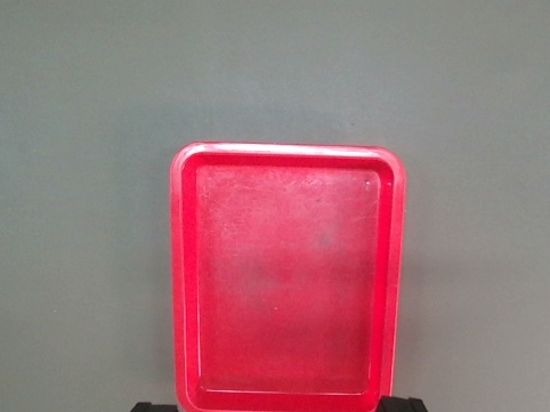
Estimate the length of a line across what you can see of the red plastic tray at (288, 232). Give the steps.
True size: about 26.4 cm
Opposite edges: (173, 279), (398, 285)
Size in the image = sqrt((398 - 173)^2 + (285 - 279)^2) = 225 px
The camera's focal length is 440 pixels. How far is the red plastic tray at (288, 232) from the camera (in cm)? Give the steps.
Depth = focal length * true size / size in the image = 440 * 26.4 / 225 = 51.6 cm
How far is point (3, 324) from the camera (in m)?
0.555
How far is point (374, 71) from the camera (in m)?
0.500
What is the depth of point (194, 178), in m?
0.515
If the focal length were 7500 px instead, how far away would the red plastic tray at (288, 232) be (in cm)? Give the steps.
Depth = focal length * true size / size in the image = 7500 * 26.4 / 225 = 880.0 cm
